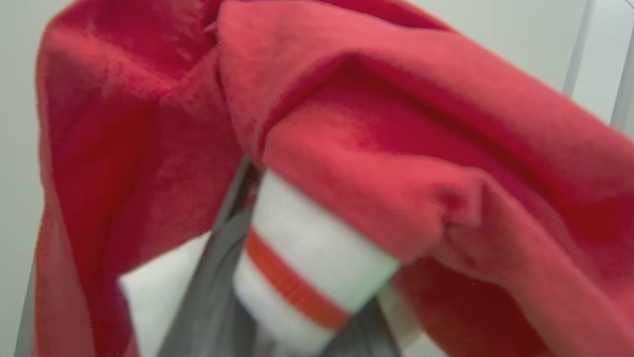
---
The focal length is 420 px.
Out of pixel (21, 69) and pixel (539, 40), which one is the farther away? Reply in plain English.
Pixel (539, 40) is deeper.
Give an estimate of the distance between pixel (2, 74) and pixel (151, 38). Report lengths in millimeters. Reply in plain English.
Around 477 millimetres.
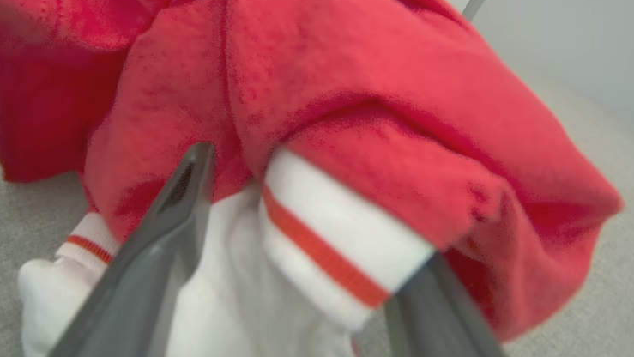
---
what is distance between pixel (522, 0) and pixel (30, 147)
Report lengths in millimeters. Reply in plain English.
869 millimetres
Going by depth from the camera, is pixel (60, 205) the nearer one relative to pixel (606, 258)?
yes
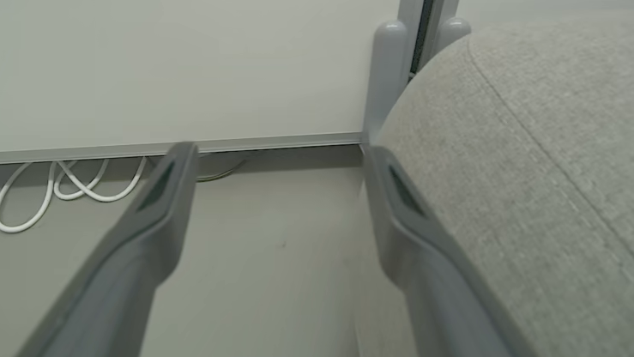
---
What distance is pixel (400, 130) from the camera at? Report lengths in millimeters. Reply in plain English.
Somewhere near 250 millimetres.
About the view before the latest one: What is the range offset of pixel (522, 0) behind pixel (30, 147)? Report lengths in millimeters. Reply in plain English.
Close to 642 millimetres.
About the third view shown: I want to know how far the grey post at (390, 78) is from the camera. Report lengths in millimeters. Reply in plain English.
About 537 millimetres from the camera.
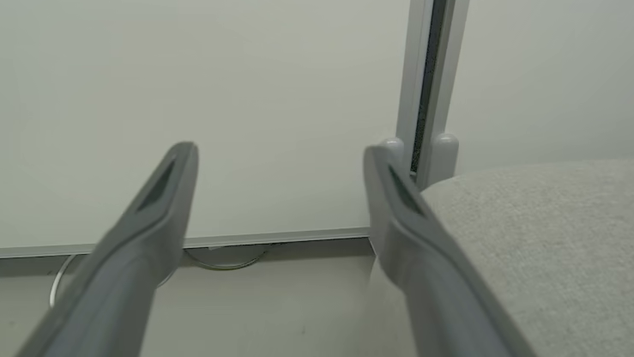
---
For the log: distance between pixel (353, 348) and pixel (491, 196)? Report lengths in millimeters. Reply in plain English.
Estimated: 368 millimetres.
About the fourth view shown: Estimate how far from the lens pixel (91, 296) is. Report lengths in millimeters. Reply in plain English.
64 millimetres or so.
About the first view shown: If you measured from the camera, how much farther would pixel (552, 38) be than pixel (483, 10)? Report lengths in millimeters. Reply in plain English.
Roughly 169 millimetres.
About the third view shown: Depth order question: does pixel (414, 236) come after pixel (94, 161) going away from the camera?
no
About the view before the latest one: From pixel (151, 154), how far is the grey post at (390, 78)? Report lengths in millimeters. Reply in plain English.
Around 339 millimetres.
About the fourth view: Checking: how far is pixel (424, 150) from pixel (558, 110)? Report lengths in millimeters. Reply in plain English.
About 199 millimetres, straight-line.
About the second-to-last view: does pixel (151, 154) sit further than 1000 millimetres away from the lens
no
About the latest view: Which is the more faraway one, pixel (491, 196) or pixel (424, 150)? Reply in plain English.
Pixel (424, 150), by depth.
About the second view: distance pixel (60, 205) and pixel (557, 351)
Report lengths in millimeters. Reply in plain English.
It's about 227 millimetres.
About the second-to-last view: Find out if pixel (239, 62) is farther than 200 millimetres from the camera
yes
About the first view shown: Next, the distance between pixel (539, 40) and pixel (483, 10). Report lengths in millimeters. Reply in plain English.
Just about 237 millimetres.
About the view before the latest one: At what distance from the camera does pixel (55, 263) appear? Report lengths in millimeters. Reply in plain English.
Maybe 497 millimetres.
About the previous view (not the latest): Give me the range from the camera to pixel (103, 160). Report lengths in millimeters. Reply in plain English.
632 millimetres.
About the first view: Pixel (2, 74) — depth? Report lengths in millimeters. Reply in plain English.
444 millimetres.
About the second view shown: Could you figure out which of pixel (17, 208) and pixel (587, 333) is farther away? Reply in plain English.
Pixel (587, 333) is farther.
